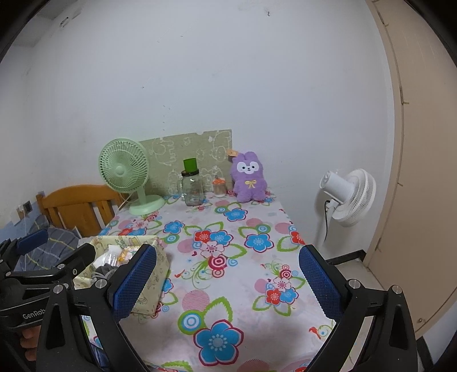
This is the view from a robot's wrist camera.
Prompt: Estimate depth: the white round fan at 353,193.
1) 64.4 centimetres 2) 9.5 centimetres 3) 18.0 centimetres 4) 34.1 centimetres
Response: 1

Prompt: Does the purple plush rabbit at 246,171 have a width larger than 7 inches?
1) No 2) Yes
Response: 1

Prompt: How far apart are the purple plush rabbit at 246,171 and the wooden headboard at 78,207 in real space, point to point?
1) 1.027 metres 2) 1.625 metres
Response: 1

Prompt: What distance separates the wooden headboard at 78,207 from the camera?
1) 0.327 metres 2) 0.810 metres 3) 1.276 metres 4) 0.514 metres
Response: 2

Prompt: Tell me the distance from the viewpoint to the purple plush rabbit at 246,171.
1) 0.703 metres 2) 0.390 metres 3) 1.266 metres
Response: 1

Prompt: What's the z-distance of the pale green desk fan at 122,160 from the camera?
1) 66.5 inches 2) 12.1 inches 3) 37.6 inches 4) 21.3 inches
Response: 4

